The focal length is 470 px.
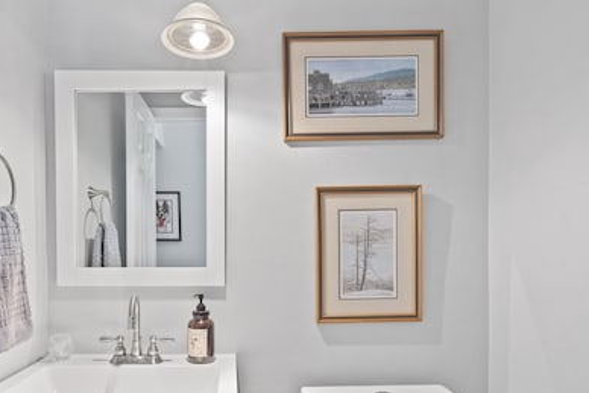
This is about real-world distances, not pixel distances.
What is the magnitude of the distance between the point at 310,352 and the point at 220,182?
2.12ft

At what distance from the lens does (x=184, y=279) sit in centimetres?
152

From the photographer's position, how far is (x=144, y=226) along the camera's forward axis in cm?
153

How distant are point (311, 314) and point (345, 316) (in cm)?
11

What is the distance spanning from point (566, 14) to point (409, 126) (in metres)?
0.50

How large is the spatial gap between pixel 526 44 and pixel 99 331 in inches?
63.1

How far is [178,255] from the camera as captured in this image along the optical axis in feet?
5.05

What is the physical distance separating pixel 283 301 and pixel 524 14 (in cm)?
114

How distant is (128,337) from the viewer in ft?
4.90

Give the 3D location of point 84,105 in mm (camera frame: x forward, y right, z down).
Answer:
(1555, -713, -307)

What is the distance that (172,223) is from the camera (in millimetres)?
1541

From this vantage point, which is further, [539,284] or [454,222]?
[454,222]

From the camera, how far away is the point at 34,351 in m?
1.39

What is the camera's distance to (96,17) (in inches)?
62.4

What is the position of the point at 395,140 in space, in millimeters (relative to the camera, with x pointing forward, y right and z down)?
(1661, 330, -182)

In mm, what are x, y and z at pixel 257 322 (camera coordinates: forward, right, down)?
(1553, -128, 426)

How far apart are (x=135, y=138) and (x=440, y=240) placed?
109 cm

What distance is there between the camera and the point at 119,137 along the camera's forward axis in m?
1.56

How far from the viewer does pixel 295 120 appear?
1620 millimetres
